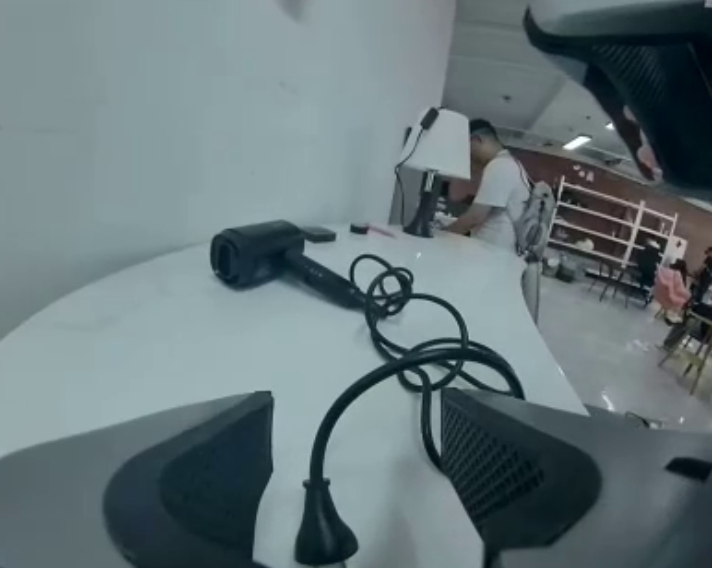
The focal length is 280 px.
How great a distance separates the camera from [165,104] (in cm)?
29.0

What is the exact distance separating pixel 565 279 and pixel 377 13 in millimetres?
4095

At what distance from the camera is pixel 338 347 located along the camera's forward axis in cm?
26.2

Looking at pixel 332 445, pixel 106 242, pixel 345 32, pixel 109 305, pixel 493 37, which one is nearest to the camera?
pixel 332 445

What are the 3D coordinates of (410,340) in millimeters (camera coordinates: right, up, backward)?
(58, -61, -294)

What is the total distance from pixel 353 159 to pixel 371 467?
0.869m

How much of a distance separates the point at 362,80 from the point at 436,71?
3.993ft

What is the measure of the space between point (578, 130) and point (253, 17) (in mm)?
4929

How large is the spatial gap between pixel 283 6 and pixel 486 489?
0.687 m

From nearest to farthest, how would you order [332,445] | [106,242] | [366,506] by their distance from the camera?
[366,506]
[332,445]
[106,242]

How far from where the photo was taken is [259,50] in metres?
0.382

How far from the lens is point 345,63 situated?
0.627m

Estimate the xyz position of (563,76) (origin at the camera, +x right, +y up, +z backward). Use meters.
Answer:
(2.339, 2.273, -2.147)

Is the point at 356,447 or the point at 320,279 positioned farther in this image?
the point at 320,279

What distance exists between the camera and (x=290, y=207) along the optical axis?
0.639 m

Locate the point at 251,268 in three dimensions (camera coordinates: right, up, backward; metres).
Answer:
(-0.122, 0.017, -0.313)

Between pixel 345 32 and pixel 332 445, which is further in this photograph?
pixel 345 32

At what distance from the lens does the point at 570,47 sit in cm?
7.5

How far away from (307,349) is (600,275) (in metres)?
4.923

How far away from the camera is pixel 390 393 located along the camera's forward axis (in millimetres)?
216

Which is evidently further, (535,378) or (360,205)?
(360,205)

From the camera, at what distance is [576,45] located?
0.073 meters

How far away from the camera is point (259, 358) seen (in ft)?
0.738
